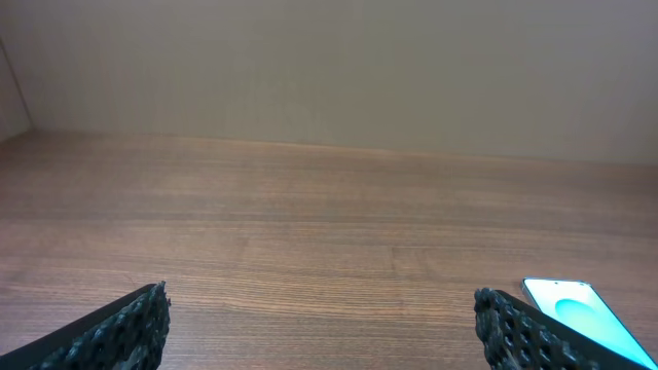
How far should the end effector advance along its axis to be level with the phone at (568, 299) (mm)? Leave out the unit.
170

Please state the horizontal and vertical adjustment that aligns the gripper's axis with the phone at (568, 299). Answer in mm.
233 to the right, 169 down

